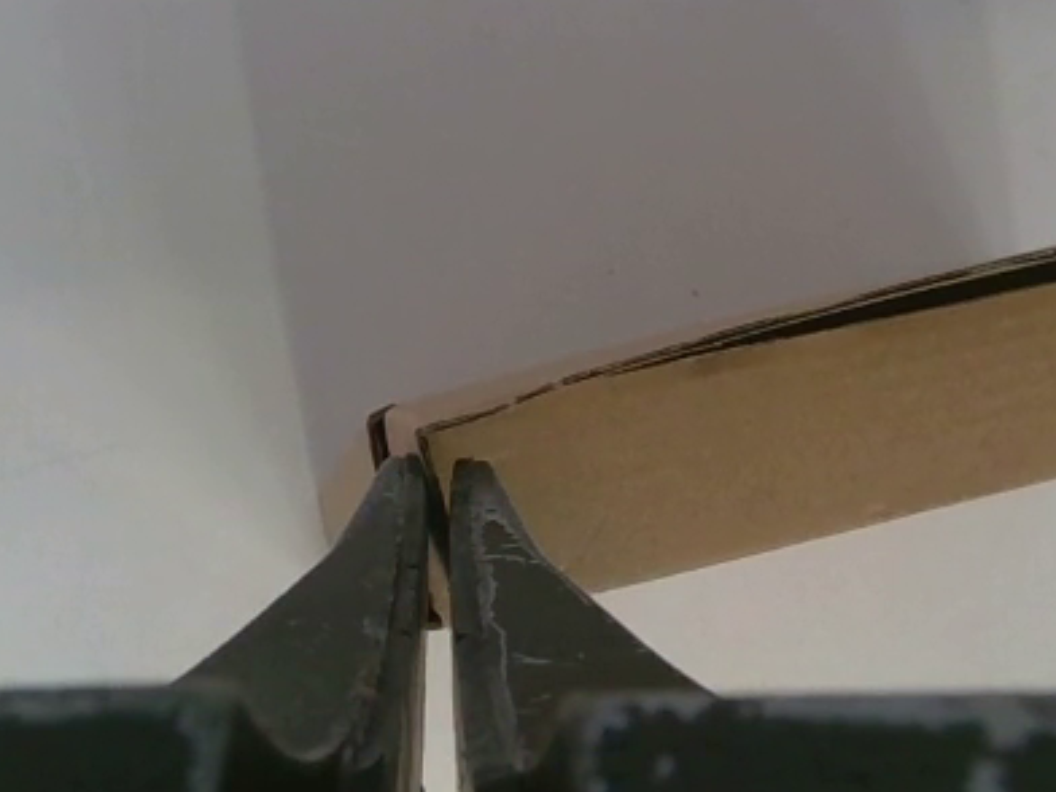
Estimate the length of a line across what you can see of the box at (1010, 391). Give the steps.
Actual span: about 3.3 cm
Opposite edges: (981, 268), (1032, 482)
Span in pixels = sqrt((1032 - 981)^2 + (482 - 268)^2) = 220 px
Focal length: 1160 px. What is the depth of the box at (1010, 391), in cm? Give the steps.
Depth = focal length * actual span / span in pixels = 1160 * 3.3 / 220 = 17.4 cm
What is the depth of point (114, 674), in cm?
27.6
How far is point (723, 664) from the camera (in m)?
0.305
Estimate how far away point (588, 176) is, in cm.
30.5
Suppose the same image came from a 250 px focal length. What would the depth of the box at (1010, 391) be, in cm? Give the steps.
Depth = focal length * actual span / span in pixels = 250 * 3.3 / 220 = 3.8 cm
